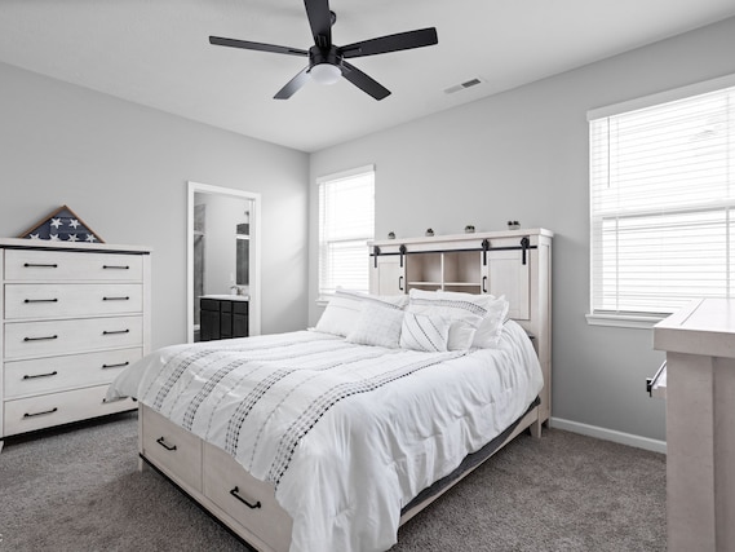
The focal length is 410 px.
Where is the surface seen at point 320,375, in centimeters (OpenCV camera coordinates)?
(-21, 44, 179)

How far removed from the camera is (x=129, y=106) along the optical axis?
11.9ft

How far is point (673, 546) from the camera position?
32.5 inches

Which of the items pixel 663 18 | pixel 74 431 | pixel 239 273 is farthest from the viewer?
pixel 239 273

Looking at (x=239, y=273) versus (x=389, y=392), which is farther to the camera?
(x=239, y=273)

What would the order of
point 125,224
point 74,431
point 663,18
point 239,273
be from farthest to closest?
1. point 239,273
2. point 125,224
3. point 74,431
4. point 663,18

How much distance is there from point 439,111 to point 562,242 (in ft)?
5.59

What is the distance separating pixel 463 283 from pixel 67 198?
3367 millimetres

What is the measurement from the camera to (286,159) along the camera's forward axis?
16.2 ft

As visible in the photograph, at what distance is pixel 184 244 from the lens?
4041 mm

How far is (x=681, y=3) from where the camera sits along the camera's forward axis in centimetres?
243

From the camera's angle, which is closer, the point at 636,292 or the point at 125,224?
the point at 636,292

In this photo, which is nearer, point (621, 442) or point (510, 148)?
point (621, 442)

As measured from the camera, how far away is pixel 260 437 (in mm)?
1536

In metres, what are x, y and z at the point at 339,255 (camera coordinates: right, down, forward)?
(-0.34, -0.25, 4.91)

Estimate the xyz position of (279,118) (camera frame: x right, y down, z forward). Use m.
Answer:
(-0.87, -1.56, 4.03)

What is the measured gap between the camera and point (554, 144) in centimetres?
326

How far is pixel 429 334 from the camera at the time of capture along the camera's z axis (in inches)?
103

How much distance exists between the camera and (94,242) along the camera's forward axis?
331 centimetres

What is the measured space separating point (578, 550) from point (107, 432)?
122 inches

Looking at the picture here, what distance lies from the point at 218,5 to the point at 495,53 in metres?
1.85

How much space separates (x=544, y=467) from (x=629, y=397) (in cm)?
90

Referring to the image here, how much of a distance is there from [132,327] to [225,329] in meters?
1.84
